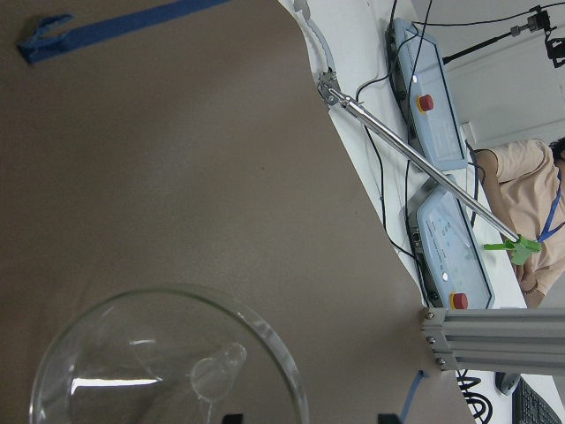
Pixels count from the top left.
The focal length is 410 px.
- measured depth of point column 518, row 208 (m): 1.373
- point column 187, row 255 distance to camera (m): 0.244
- camera-to-point column 230, row 193 distance (m): 0.277
